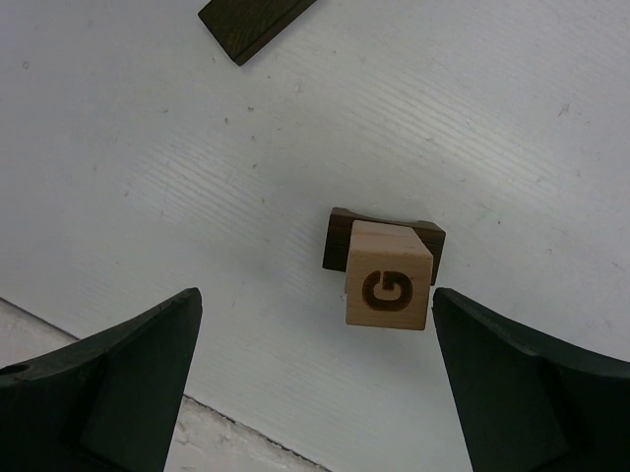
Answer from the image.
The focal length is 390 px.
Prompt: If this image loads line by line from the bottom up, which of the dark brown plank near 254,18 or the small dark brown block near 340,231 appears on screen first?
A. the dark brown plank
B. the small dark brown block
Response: B.

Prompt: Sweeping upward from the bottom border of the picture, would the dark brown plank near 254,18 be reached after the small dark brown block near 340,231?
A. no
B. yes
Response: B.

